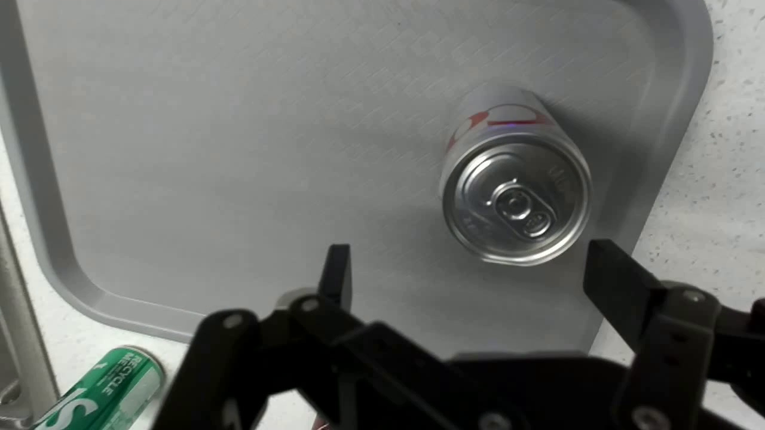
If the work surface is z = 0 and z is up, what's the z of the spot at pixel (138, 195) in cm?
0.0 cm.
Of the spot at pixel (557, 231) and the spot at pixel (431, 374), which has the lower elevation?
The spot at pixel (557, 231).
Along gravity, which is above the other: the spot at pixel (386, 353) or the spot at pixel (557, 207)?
The spot at pixel (386, 353).
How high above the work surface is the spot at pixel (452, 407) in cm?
20.7 cm.
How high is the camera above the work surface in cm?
25.9 cm.
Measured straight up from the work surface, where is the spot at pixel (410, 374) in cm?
19.9 cm.
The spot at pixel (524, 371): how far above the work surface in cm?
18.9 cm.
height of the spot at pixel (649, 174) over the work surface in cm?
1.8 cm.
